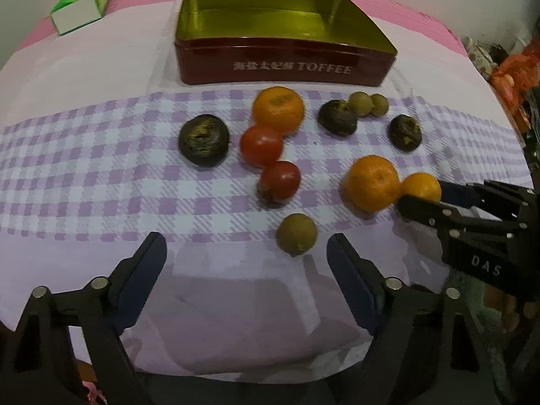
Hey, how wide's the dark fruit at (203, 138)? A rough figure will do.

Around 4 cm, I'd say.

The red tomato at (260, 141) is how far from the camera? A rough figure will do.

Around 16 cm.

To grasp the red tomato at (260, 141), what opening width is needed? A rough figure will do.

Probably around 3 cm.

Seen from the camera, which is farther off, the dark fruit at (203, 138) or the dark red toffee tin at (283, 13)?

The dark red toffee tin, by depth.

